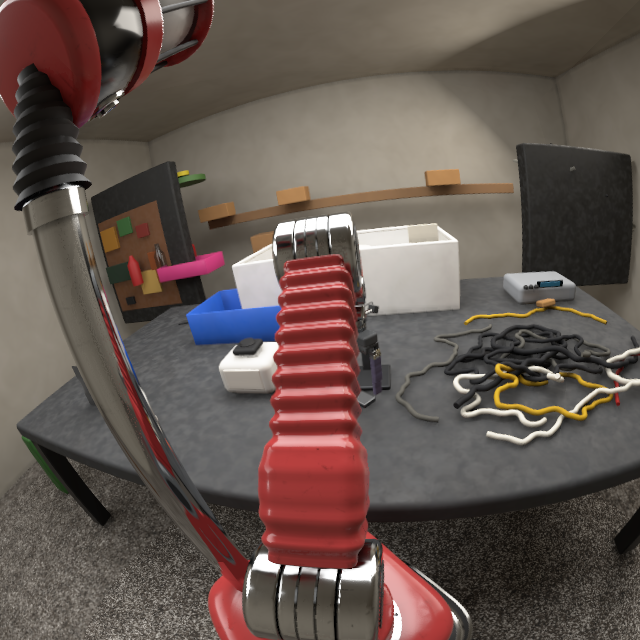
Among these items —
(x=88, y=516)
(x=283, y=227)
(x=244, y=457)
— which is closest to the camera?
(x=283, y=227)

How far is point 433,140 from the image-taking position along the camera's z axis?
9.200ft

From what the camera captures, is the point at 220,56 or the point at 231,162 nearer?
the point at 220,56

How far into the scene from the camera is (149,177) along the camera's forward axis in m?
2.264

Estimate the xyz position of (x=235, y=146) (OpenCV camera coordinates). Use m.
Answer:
(-0.977, -2.007, 3.207)

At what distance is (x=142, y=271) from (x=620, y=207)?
420.7 centimetres

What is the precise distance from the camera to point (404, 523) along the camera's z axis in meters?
1.206

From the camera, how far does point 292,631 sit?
178 mm

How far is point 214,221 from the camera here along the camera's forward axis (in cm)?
321.2

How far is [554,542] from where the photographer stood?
85.9 cm

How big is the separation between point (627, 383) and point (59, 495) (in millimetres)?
3052

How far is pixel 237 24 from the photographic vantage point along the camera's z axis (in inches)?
52.58

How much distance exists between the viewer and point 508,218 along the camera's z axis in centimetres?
294.9

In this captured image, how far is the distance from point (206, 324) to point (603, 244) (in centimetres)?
288.3

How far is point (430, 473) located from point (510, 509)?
0.707 ft

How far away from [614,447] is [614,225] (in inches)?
88.40

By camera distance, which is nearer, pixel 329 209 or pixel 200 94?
pixel 200 94

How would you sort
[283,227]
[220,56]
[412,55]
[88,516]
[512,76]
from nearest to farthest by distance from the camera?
[283,227]
[88,516]
[220,56]
[412,55]
[512,76]

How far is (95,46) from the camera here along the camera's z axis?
12.4cm

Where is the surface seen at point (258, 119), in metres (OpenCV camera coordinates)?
(-0.692, -2.256, 3.035)

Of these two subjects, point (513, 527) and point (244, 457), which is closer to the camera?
point (244, 457)

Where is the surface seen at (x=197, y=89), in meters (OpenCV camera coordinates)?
(-1.128, -2.122, 2.230)

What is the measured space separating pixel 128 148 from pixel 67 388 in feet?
10.399
